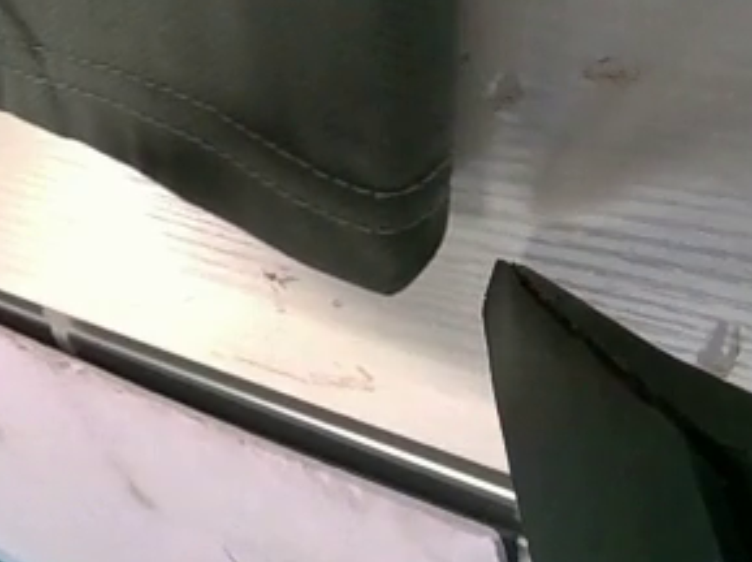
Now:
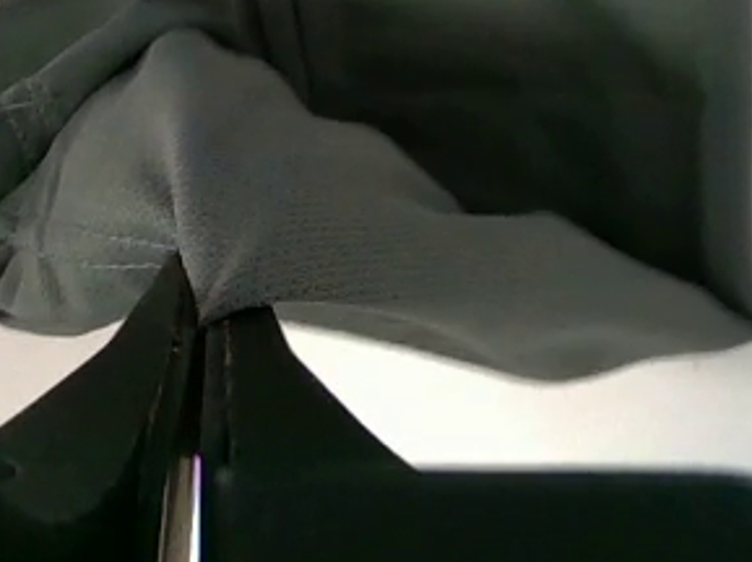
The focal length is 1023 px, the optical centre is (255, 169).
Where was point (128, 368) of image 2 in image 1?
on the gripper
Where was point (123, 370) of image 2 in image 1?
on the gripper
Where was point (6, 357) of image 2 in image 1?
out of view
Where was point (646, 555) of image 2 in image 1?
on the gripper
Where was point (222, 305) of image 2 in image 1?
on the gripper
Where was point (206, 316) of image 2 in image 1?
on the gripper
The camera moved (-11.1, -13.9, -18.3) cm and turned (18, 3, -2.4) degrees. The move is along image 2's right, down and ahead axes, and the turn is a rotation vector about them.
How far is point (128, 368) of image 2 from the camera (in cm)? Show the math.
Same point in image 1: it moves with the camera, so can't triangulate
Depth by eye: about 9.9 cm
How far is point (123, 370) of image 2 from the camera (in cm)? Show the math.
Same point in image 1: it moves with the camera, so can't triangulate
Depth by eye: about 9.9 cm
